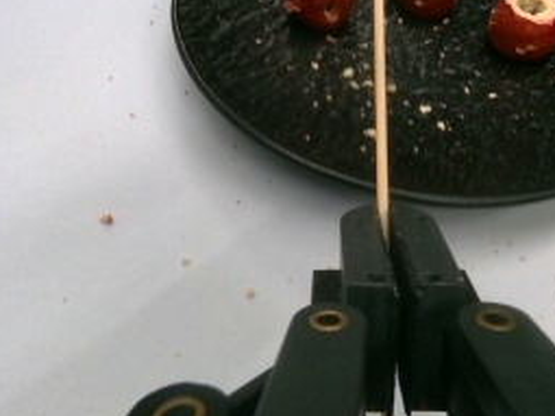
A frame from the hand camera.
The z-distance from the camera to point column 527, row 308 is 14.7 centimeters.
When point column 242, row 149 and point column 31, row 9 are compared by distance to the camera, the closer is point column 242, row 149.
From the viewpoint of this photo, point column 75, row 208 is 17.1 centimeters away.
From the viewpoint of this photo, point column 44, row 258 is 16.1 centimeters away.
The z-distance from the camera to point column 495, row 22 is 19.4 centimeters.
